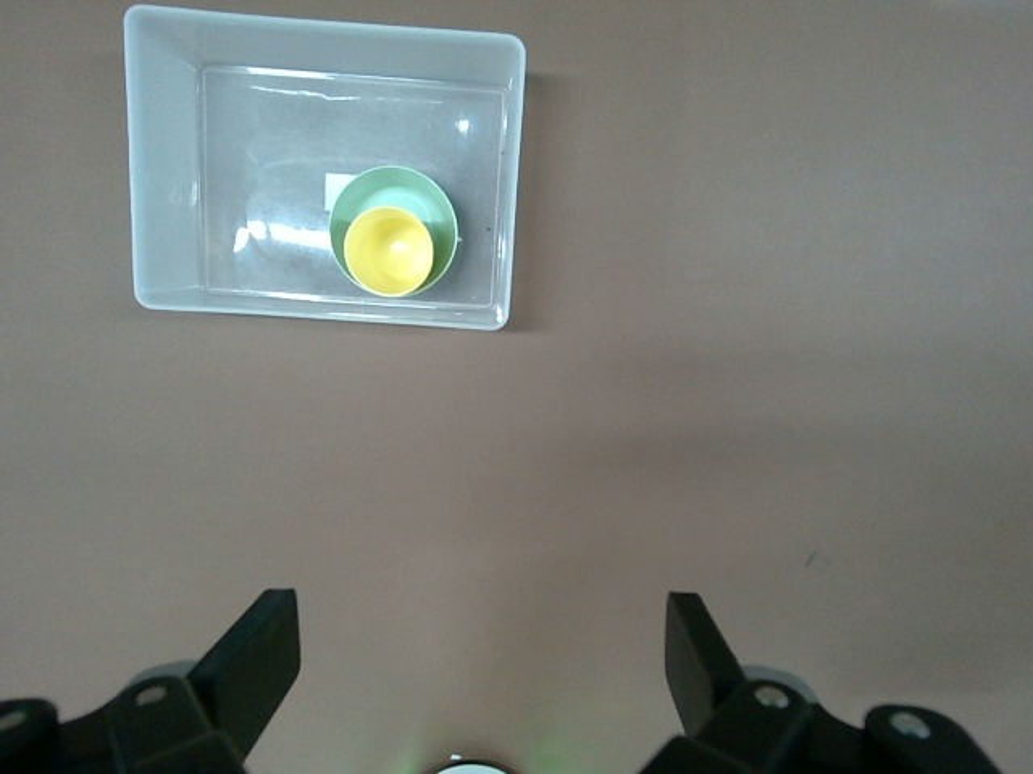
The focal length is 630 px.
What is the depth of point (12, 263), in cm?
61.6
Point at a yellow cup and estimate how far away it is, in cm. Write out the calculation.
Pixel: (389, 245)
Edge pixels: (344, 251), (433, 251)
Size in the image = 433 - 344 = 89 px
True size ≈ 7.6 cm
Depth = focal length · true size / size in the image = 630 · 7.6 / 89 = 53.8 cm
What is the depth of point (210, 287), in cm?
62.7
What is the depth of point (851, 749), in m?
0.10
